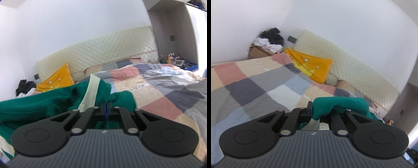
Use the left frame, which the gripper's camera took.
Question: how far is it the padded cream headboard at 103,57 to the surface at 152,46
No need to be exact.
Answer: 671 millimeters.

Question: how far is it the surface at 118,34 to the surface at 139,111
No need to be exact.
Answer: 1190 millimeters.

Question: how far is it the surface at 69,25 to the surface at 27,72
No need to be exact.
Answer: 1152 millimeters.

Question: how far is it the surface at 42,56 to the surface at 129,41
No need to be exact.
Answer: 1337 millimeters.

Question: Could you estimate how far the surface at 42,56 is from the camera? No need to be exact.
Answer: 1272 millimeters.

Question: How far does the camera sit from the padded cream headboard at 103,57? No need to be exact.
Answer: 1170 millimeters.

Question: Judging by depth only, is the surface at 139,111 nearer to the viewer than the surface at 152,46?
Answer: Yep.

